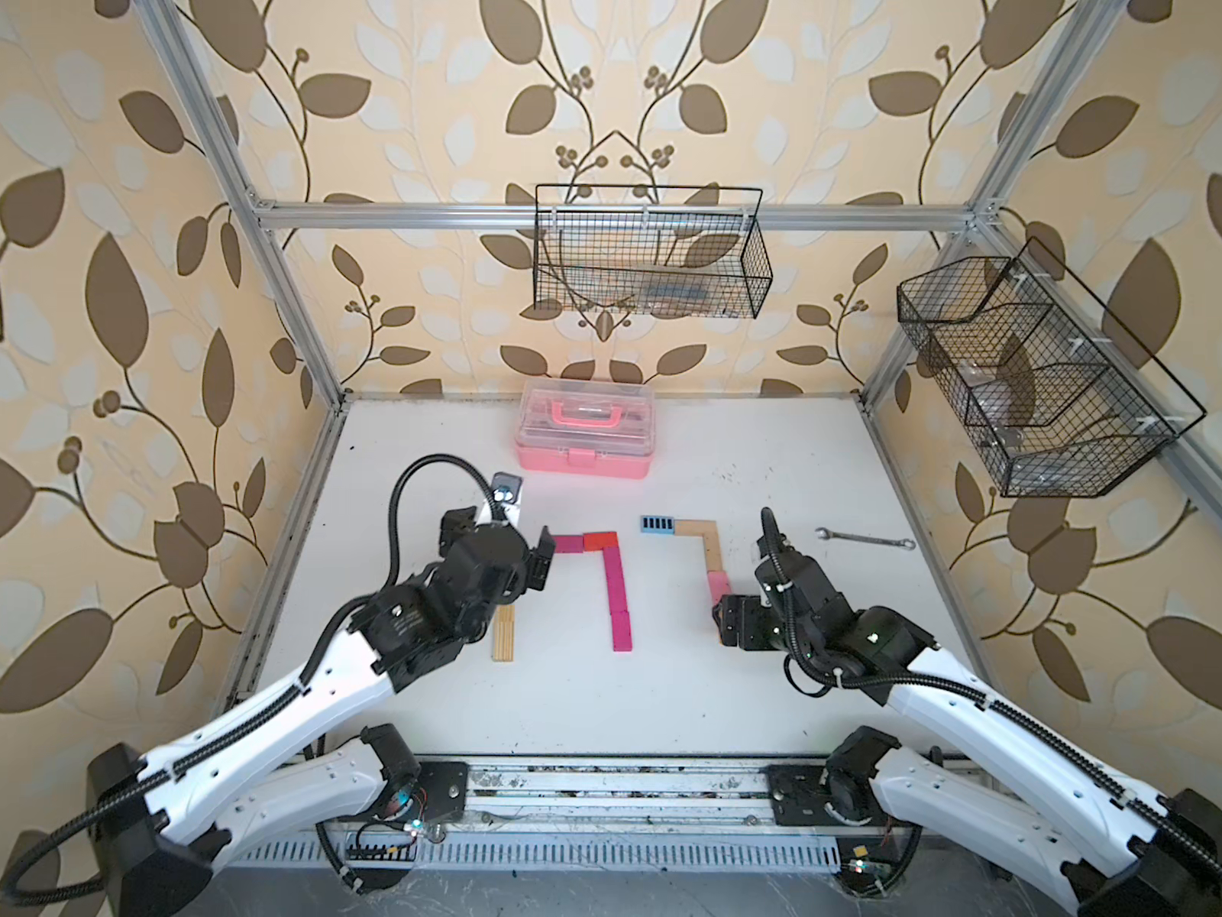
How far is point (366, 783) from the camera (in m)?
0.614
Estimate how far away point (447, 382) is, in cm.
124.4
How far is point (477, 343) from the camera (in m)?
1.157
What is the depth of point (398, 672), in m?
0.488
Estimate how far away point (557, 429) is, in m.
1.017
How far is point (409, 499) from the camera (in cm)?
62.1
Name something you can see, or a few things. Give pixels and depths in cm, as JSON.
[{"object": "magenta block", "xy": [614, 568], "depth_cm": 97.0}, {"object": "wooden dotted block", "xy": [714, 557], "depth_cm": 98.0}, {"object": "magenta block", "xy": [616, 596], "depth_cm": 92.9}, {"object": "wooden block tilted", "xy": [504, 623], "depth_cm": 89.8}, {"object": "wooden block horizontal", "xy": [706, 528], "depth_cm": 102.0}, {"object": "magenta block", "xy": [622, 636], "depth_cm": 88.9}]
